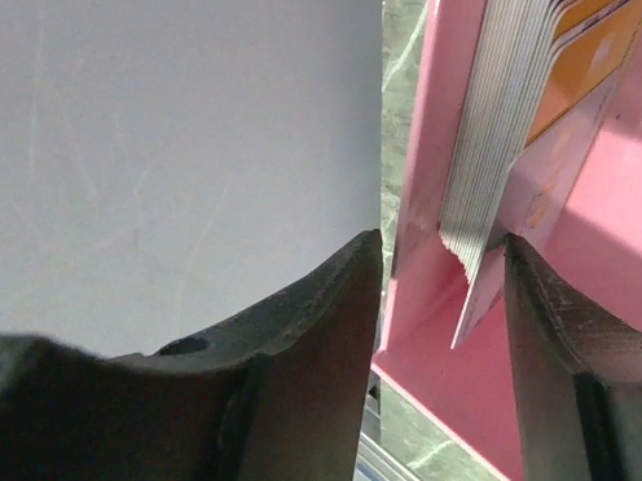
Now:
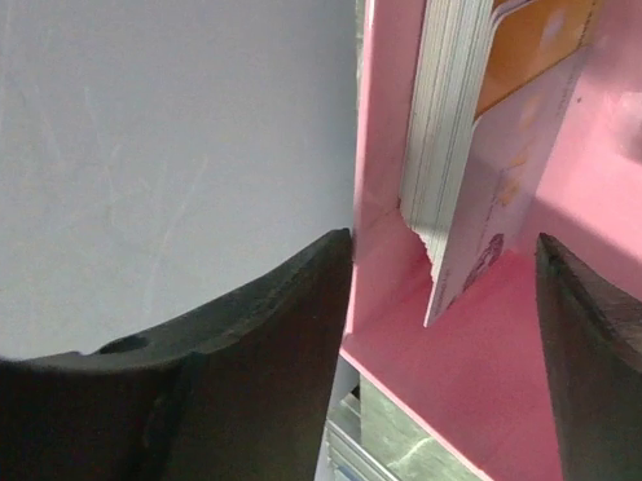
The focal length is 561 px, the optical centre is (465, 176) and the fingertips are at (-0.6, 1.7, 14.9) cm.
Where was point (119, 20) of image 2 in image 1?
[147, 45]
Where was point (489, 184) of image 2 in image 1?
[523, 207]
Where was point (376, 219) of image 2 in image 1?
[418, 241]
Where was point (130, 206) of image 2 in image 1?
[157, 226]
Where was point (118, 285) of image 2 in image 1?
[147, 305]
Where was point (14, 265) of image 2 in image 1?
[48, 291]
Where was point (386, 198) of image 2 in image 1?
[428, 221]
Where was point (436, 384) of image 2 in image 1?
[461, 393]
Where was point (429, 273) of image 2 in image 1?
[461, 293]
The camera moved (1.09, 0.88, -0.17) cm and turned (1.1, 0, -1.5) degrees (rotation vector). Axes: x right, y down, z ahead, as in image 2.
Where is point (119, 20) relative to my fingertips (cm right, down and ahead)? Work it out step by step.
In image 1: (147, 45)
Lens distortion: small
Without the rotation = (147, 45) rotated by (-1.1, 0, 1.5) degrees = (152, 48)
Parallax in x = 152 - 119 = 33 px
Pixels from centre = 152 - 465 = -313 px
Depth = (focal length * move right - pixels from centre * move ahead) / parallax = (561 * 1.09 - (-313) * (-0.17)) / 33 = (611.49 - 53.21) / 33 = 558.28 / 33 = 16.9 cm
Right of the camera ~ -10.6 cm
Down from the camera ~ -4.8 cm
Offset = (right, down, depth) - fingertips = (-10.6, -4.8, 16.9) - (-0.6, 1.7, 14.9) = (-10.0, -6.5, 2.0) cm
Between the fingers? no
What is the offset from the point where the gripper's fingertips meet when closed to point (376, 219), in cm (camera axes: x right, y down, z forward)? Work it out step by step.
In image 1: (418, 241)
Lens distortion: small
Without the rotation = (418, 241) rotated by (-1.1, 0, 1.5) degrees = (416, 251)
Parallax in x = 416 - 376 = 40 px
Pixels from centre = 416 - 465 = -49 px
Depth = (focal length * move right - pixels from centre * move ahead) / parallax = (561 * 1.09 - (-49) * (-0.17)) / 40 = (611.49 - 8.33) / 40 = 603.16 / 40 = 15.1 cm
Right of the camera = (x - centre x) * depth / focal length = (376 - 465) * 15.1 / 561 = -2.4 cm
Down from the camera = (y - centre y) * depth / focal length = (219 - 176) * 15.1 / 561 = 1.2 cm
Offset = (right, down, depth) - fingertips = (-2.4, 1.2, 15.1) - (-0.6, 1.7, 14.9) = (-1.8, -0.5, 0.2) cm
Between the fingers? maybe
